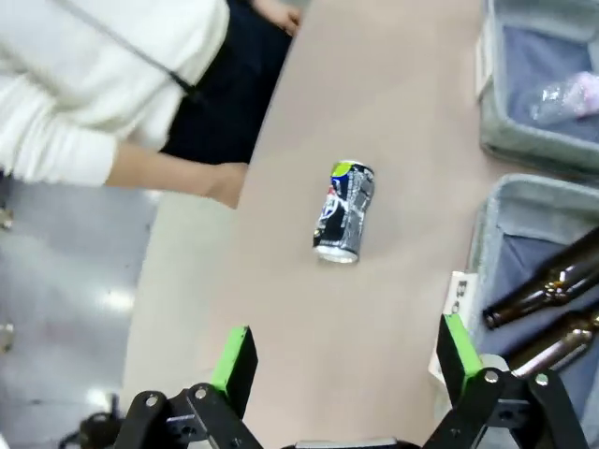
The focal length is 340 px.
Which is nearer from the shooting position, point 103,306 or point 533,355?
point 533,355

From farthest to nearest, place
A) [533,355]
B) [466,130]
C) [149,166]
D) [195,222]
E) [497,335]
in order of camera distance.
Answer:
[195,222], [149,166], [466,130], [497,335], [533,355]

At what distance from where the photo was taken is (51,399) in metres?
1.752

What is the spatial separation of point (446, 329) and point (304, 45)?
54.6 centimetres

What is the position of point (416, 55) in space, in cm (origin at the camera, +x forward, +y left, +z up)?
(44.4, -16.7, 28.5)

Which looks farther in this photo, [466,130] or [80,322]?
[80,322]

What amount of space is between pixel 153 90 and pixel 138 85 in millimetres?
27

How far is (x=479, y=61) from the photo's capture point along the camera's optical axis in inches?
14.89

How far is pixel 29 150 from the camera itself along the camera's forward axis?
1.081 feet

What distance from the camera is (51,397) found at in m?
1.759

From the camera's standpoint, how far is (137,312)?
66.18 inches

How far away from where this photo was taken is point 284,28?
58.3 cm

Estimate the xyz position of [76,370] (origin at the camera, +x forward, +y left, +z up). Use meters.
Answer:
(1.737, 1.503, -0.842)

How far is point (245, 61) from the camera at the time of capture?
1.701ft

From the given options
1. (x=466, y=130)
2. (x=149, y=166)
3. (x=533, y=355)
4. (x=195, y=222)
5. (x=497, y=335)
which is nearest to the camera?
(x=533, y=355)

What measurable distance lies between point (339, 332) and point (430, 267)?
5.14 inches

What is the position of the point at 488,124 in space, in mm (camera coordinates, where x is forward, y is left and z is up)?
(339, -212, 137)

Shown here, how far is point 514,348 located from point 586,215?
0.167 metres

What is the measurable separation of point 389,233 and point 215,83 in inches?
14.45

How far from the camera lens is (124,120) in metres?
0.427

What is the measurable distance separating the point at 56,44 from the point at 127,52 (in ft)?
0.371

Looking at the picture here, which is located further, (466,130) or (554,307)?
(466,130)

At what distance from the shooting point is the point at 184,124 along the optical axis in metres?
0.506
